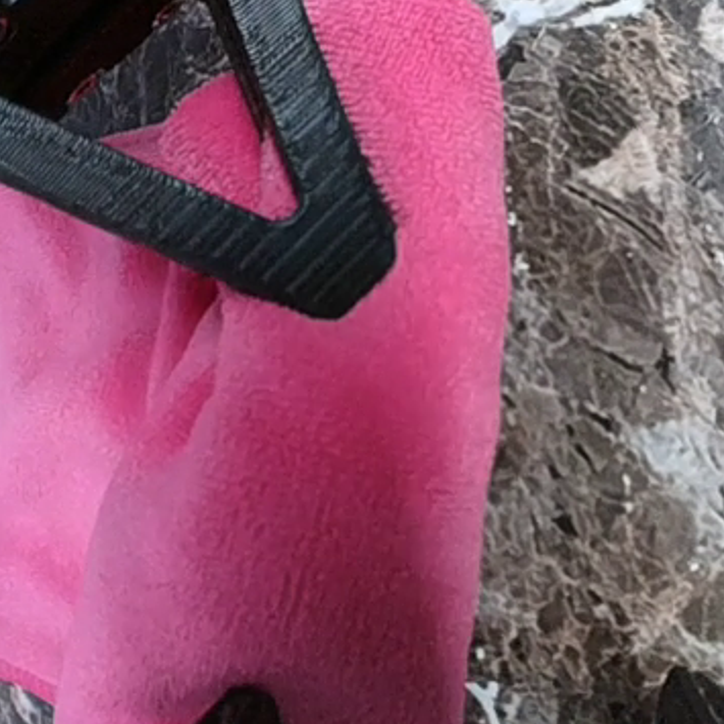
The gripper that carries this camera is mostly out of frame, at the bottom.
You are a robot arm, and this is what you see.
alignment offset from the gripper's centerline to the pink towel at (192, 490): 39 mm to the left and 31 mm up
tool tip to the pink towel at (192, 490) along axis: 13 mm
